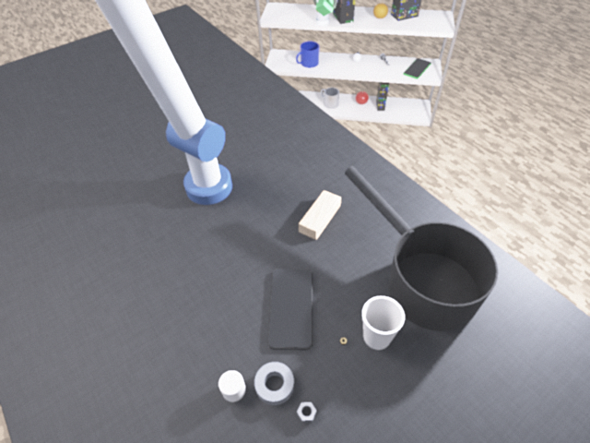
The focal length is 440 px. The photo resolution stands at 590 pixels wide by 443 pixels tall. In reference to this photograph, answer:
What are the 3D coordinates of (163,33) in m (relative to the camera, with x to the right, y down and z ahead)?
(-0.431, -0.615, 1.441)

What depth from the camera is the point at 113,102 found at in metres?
1.208

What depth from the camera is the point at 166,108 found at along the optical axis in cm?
76.4

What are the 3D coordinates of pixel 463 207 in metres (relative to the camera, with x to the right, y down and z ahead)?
(0.696, -0.059, 1.820)

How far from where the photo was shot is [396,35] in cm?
270.2

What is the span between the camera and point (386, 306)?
72.8cm

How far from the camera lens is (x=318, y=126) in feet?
3.679

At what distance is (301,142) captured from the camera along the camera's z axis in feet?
3.559

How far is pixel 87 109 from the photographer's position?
3.914 feet

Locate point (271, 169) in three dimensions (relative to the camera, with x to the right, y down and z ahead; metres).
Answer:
(-0.055, -0.122, 1.028)

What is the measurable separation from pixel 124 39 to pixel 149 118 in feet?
1.777

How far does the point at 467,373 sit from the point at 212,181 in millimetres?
609

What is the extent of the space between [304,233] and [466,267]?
318 millimetres

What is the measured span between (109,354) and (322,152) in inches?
24.78

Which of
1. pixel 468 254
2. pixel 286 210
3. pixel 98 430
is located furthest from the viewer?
pixel 286 210

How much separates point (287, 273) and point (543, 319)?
46.2 centimetres

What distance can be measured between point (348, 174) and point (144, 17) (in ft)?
1.429

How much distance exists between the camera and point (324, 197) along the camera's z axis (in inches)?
36.57

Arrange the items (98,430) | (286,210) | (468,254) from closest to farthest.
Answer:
(98,430)
(468,254)
(286,210)

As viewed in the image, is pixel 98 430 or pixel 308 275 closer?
pixel 98 430

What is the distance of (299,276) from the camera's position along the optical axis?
83.2 centimetres
